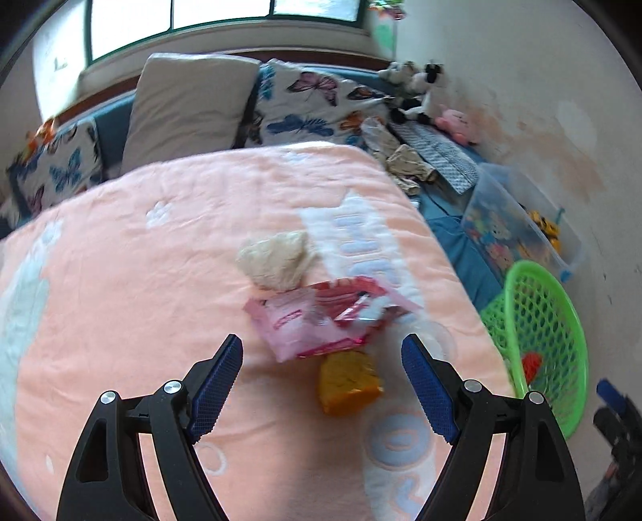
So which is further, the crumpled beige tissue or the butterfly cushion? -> butterfly cushion
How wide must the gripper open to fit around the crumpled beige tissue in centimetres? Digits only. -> 4.3
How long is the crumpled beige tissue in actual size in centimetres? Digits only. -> 6.0
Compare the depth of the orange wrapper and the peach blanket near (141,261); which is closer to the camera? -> orange wrapper
